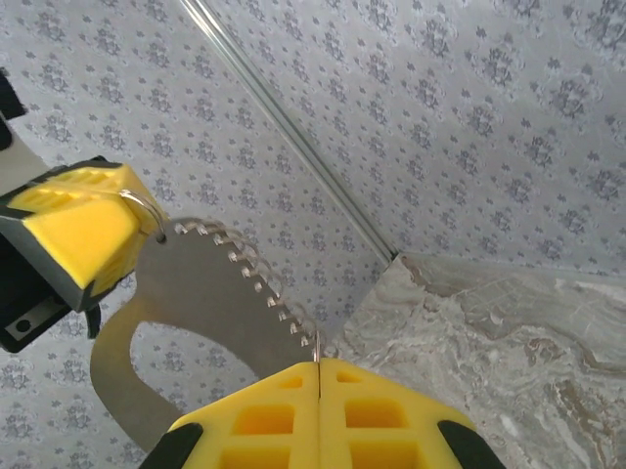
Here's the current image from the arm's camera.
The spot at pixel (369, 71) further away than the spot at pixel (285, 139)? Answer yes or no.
No

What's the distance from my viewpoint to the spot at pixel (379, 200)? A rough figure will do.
About 88 centimetres

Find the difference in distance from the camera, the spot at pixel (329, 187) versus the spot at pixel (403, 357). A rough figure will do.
About 22 centimetres

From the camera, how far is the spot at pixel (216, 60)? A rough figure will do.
About 80 centimetres

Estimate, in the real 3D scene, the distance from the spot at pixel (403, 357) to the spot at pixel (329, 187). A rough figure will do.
About 43 centimetres

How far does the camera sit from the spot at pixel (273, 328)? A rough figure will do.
About 16 centimetres

